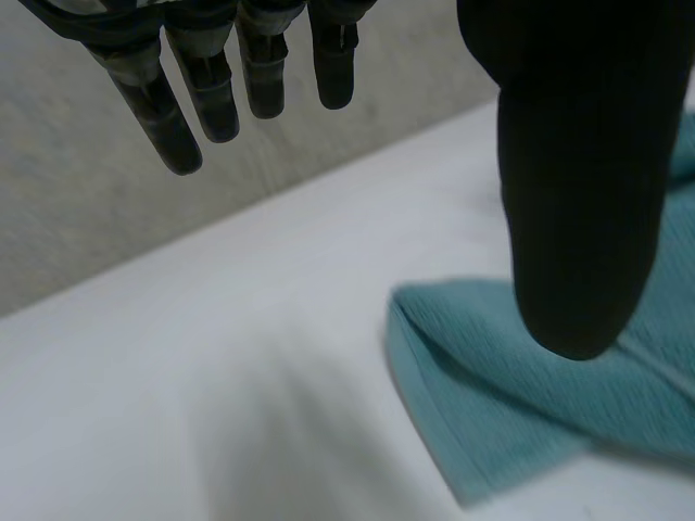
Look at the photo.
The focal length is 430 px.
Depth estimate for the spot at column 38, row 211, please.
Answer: Its depth is about 56.1 cm.
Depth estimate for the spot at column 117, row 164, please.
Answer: Its depth is about 58.6 cm.
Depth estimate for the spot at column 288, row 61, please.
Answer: Its depth is about 64.7 cm.
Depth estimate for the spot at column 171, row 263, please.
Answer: Its depth is about 58.0 cm.
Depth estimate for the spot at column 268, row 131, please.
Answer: Its depth is about 66.9 cm.
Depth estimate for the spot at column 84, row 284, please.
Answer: Its depth is about 59.6 cm.
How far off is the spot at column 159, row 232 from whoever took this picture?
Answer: It's 64.1 cm away.
